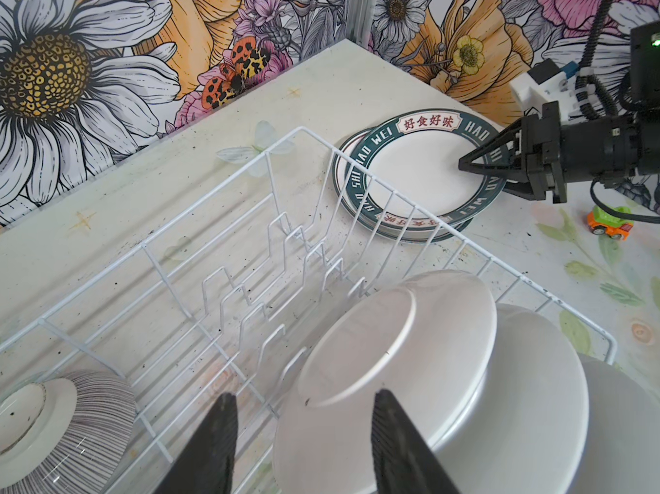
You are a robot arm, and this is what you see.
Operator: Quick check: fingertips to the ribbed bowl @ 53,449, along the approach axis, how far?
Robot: 8.1 centimetres
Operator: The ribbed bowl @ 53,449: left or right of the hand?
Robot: left
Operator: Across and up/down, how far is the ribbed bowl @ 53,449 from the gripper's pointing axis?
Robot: 17.6 centimetres left, 14.8 centimetres down
